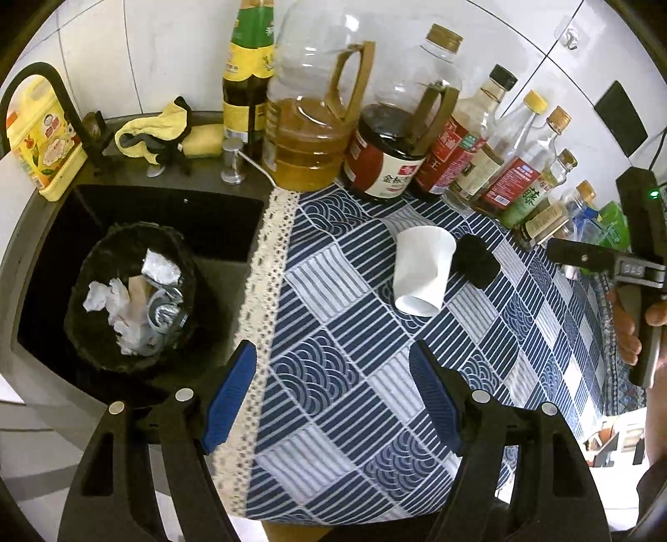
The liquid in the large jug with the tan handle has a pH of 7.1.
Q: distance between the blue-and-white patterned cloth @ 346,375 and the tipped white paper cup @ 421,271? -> I get 13.7 centimetres.
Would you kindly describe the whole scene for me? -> A kitchen counter is seen from above, with a dark sink on the left holding a black bag of rubbish. A row of bottles and jugs stands along the white tiled wall, and a white cup lies on a blue-and-white patterned cloth. Black gripper jaws with blue pads reach in from the bottom, and part of a hand on a black device is visible at the right.
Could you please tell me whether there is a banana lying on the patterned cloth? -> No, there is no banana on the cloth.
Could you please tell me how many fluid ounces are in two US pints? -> There are 32 US fluid ounces in two US pints.
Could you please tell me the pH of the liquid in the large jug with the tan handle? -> pH 7.1
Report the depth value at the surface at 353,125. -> I'd say 26.2 centimetres.
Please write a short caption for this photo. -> Gripper's view of a kitchen counter and sink
